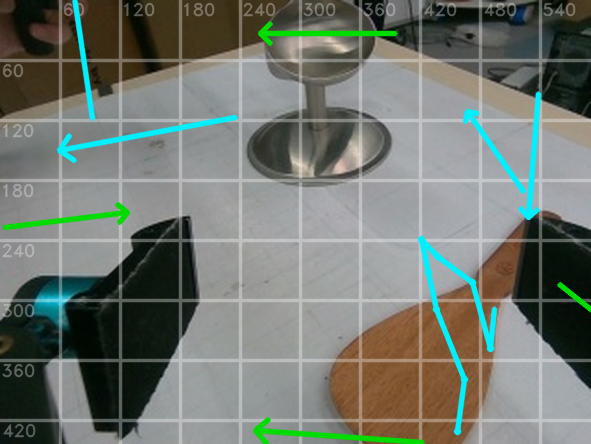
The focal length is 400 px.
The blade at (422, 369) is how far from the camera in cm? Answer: 21.7 centimeters
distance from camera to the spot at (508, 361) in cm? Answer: 22.1 centimeters
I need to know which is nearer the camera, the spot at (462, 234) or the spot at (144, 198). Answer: the spot at (462, 234)
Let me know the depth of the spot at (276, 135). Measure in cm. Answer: 41.8 centimeters
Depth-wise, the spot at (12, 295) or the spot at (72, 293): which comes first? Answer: the spot at (72, 293)
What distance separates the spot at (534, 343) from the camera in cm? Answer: 22.7 centimeters
